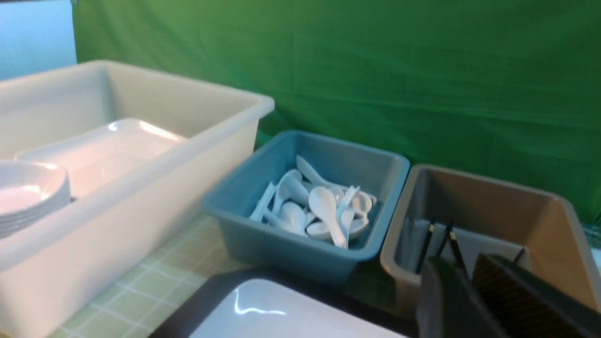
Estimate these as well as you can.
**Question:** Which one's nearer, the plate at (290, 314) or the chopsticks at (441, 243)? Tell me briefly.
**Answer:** The plate sits closer.

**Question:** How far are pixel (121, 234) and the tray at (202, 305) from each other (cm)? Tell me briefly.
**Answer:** About 12.4 cm, straight-line.

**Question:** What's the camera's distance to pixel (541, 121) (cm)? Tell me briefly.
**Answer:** That's 59.6 cm.

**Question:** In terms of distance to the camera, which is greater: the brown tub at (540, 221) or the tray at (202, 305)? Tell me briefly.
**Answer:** My answer is the brown tub.

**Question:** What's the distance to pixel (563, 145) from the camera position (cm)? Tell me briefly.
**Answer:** Roughly 59.7 cm from the viewpoint.

